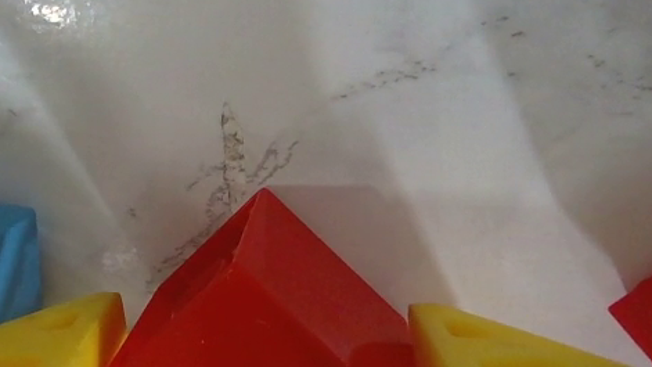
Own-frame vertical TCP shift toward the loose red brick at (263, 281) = up
